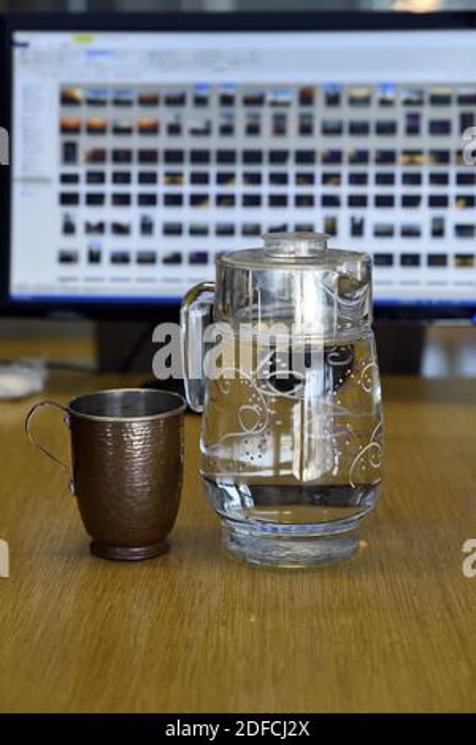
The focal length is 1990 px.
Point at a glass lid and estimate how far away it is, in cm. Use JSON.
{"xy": [292, 252], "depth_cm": 134.3}
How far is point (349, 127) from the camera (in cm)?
185.7
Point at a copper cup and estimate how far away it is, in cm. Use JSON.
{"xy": [124, 468], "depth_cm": 131.1}
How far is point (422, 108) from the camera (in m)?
1.85
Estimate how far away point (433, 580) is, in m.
1.31
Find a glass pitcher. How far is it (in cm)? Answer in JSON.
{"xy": [286, 398], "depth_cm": 130.1}
